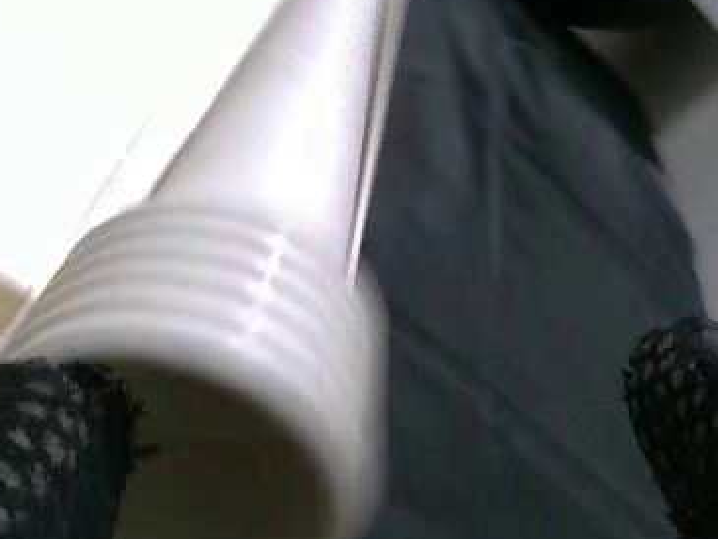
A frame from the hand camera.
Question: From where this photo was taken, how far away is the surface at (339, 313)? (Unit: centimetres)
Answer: ~10.0 cm

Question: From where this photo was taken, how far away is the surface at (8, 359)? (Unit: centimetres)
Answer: ~8.4 cm

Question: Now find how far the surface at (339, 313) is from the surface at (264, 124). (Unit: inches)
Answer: ~2.0 in

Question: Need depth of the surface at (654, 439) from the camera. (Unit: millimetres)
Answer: ~93 mm

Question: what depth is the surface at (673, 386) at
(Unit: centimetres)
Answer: ~9.1 cm

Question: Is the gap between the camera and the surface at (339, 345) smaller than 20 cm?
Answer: yes

